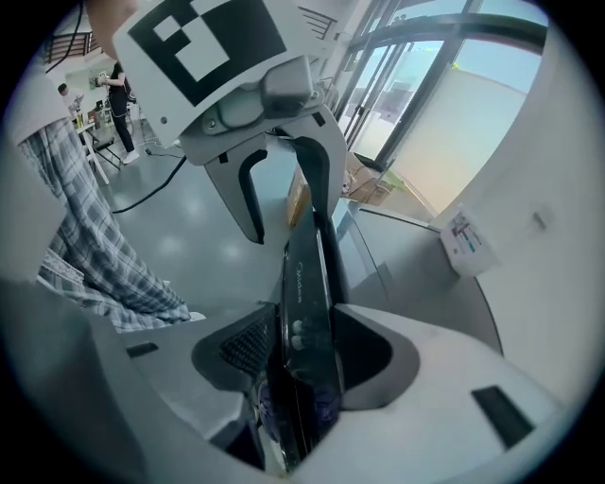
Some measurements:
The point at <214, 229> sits 112.7 cm from the camera.
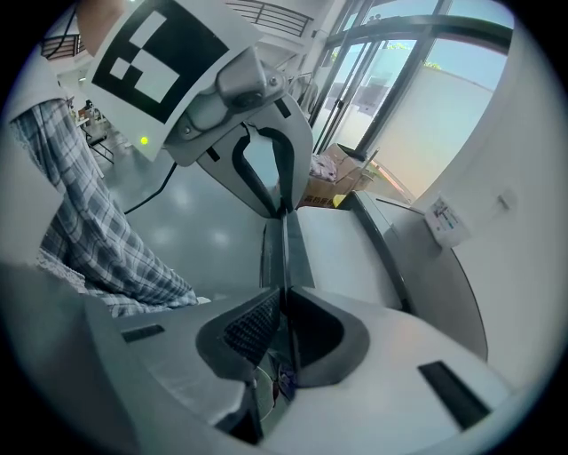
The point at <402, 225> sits 21.8 cm from the camera.
